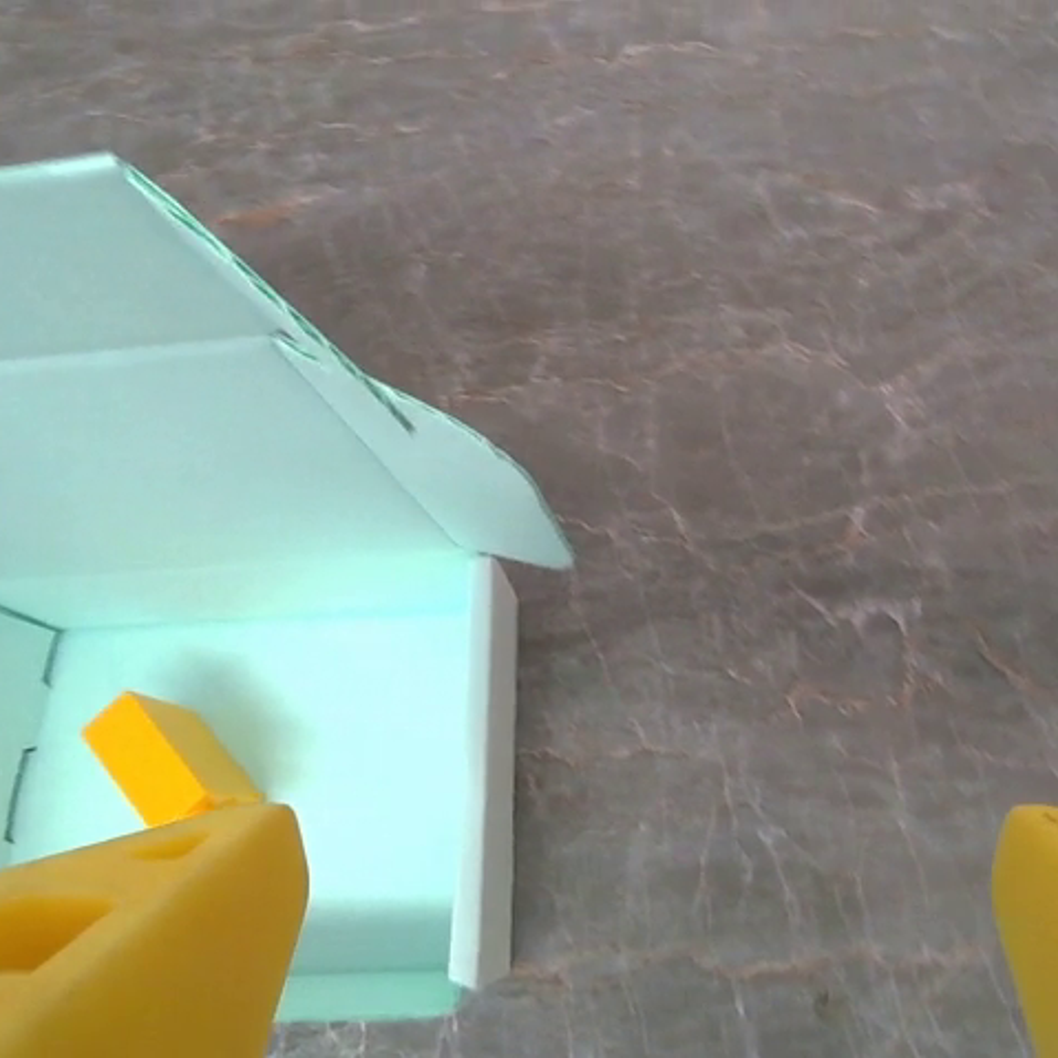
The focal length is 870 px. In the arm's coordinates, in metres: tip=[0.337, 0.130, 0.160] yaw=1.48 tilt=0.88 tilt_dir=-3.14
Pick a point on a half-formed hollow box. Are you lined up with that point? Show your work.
Half-formed hollow box: at (188, 511)
Going straight down, the gripper lands at: (712, 878)
Error right in the image: about -0.109 m
Error up in the image: about 0.073 m
Image right, in the arm's axes = (cos(yaw), sin(yaw)) = (cos(1.48), sin(1.48)) = (0.091, 0.996)
Image up, in the arm's axes = (-sin(yaw), cos(yaw)) = (-0.996, 0.091)
Move = error right * image right + error up * image up = -0.109 * (0.091, 0.996) + 0.073 * (-0.996, 0.091) = (-0.083, -0.102) m
Target = tip + move = (0.337, 0.130) + (-0.083, -0.102) = (0.254, 0.028) m
Length of the move = sqrt((-0.083)^2 + (-0.102)^2) = 0.132 m
Lined up (within 0.02 m)? 0.132 >= 0.02, so no
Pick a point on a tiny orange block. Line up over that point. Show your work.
Tiny orange block: at (160, 749)
Going straight down, the gripper lands at: (712, 878)
Error right in the image: about -0.138 m
Error up in the image: about 0.030 m
Image right, in the arm's axes = (cos(yaw), sin(yaw)) = (cos(1.48), sin(1.48)) = (0.091, 0.996)
Image up, in the arm's axes = (-sin(yaw), cos(yaw)) = (-0.996, 0.091)
Move = error right * image right + error up * image up = -0.138 * (0.091, 0.996) + 0.030 * (-0.996, 0.091) = (-0.042, -0.135) m
Target = tip + move = (0.337, 0.130) + (-0.042, -0.135) = (0.295, -0.005) m
Length of the move = sqrt((-0.042)^2 + (-0.135)^2) = 0.141 m
Lined up already (within 0.02 m)? 0.141 >= 0.02, so no
